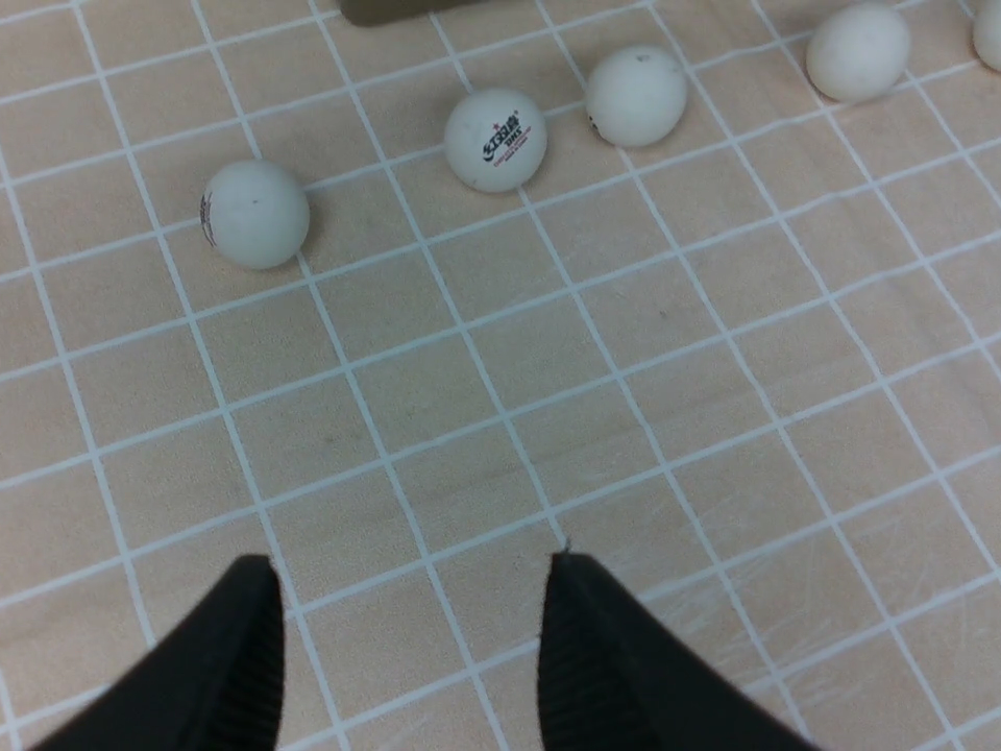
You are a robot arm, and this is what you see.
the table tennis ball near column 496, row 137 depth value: 35.2 cm.
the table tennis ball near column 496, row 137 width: 3.9 cm.
